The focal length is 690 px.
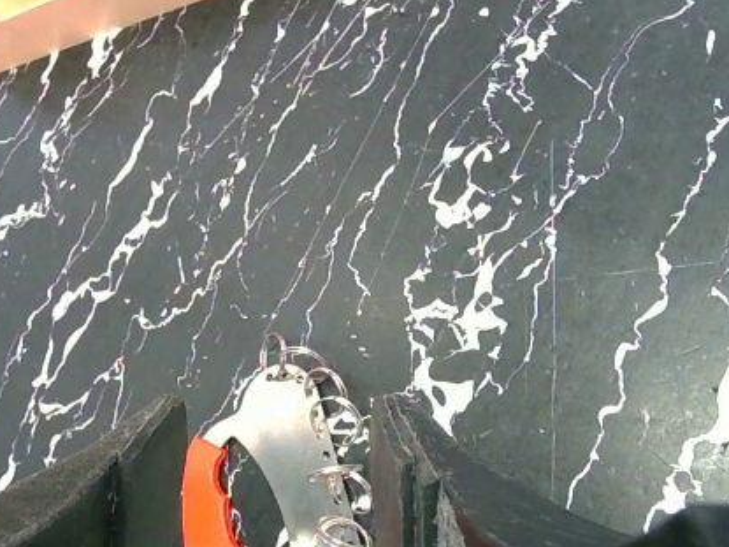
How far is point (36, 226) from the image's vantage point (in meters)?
0.458

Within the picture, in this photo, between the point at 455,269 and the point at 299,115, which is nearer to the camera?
the point at 455,269

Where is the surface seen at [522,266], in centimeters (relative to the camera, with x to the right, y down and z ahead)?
(6.4, -0.2, 28.9)

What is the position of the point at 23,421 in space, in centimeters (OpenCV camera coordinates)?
(-20.7, 8.9, 39.9)

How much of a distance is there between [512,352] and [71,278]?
283mm

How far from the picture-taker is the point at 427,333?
0.976ft

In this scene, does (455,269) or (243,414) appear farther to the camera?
(243,414)

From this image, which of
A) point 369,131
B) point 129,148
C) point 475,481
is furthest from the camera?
point 129,148

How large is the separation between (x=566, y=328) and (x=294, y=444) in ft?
0.417

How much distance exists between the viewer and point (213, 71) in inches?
16.62

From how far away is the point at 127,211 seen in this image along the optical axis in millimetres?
417

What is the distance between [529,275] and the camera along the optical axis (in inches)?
11.25

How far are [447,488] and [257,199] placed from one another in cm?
29.6

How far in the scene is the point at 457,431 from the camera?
27.7 centimetres

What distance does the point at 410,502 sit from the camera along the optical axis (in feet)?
0.327

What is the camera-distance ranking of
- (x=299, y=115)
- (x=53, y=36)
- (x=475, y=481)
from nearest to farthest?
(x=475, y=481), (x=299, y=115), (x=53, y=36)

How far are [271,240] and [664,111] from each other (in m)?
0.186

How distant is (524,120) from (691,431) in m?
0.147

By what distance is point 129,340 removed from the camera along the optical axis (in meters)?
0.379

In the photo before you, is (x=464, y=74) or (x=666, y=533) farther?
(x=464, y=74)

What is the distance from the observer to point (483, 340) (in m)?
0.285

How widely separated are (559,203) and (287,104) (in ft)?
0.543

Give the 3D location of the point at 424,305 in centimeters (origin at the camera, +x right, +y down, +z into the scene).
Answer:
(2.5, 1.4, 30.3)
